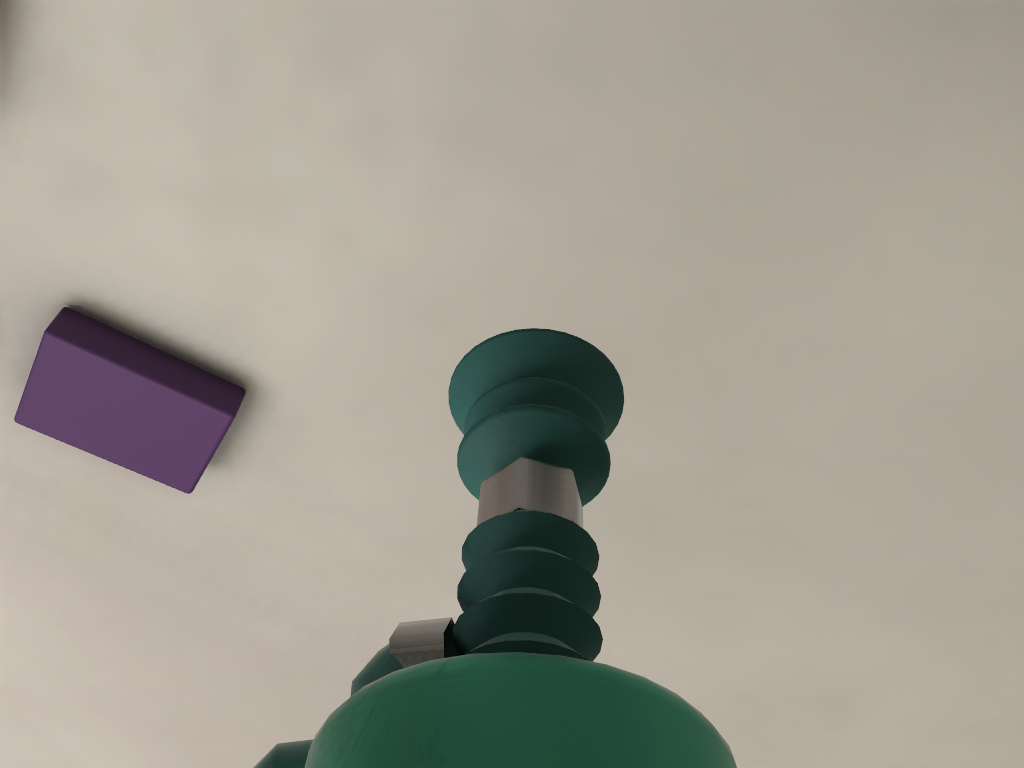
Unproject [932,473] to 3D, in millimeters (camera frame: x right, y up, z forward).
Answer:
(178, -38, 371)

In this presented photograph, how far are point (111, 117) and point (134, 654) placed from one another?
318mm

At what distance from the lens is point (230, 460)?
0.386m

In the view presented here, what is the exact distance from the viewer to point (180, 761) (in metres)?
0.559

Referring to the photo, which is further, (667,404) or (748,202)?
(667,404)

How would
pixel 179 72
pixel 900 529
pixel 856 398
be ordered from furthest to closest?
1. pixel 900 529
2. pixel 856 398
3. pixel 179 72

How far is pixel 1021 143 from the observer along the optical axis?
27.9cm

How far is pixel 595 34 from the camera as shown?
26.4 centimetres

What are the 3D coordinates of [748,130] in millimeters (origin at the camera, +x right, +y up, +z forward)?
(76, 81, 281)

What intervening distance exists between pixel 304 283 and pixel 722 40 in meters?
0.167

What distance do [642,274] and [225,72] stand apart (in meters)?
0.155

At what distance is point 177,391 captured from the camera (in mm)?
338

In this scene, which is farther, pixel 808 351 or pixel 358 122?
pixel 808 351

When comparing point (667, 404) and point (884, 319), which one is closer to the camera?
point (884, 319)

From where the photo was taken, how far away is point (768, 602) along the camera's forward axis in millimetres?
431

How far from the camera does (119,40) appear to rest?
27.2cm

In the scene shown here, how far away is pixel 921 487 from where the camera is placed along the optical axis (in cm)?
37.7

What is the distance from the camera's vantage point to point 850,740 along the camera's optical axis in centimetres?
50.7

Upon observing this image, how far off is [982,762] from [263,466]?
1.470 ft

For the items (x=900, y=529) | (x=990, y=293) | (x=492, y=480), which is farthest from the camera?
(x=900, y=529)

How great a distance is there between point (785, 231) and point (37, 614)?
42.1cm

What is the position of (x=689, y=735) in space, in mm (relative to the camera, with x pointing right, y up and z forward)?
(14, -28, 70)

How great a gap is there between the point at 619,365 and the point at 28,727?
1.478ft
